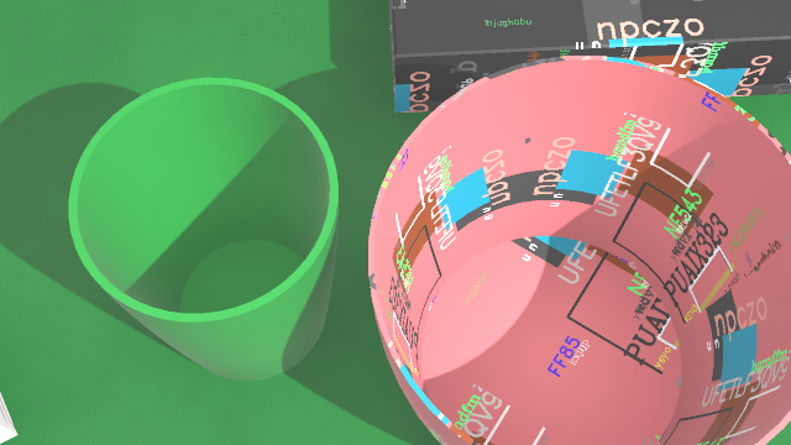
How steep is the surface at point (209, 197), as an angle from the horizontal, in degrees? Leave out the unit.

84

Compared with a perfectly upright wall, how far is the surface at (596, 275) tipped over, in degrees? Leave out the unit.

90

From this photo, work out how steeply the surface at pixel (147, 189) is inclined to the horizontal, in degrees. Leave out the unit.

85

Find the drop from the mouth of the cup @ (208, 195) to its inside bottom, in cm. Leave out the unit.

8.9

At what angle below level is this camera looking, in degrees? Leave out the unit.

67

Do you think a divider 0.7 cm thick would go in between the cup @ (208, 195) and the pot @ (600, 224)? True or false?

True

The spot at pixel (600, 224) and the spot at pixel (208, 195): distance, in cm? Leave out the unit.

12.8

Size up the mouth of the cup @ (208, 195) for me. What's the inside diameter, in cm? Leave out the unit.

6.5

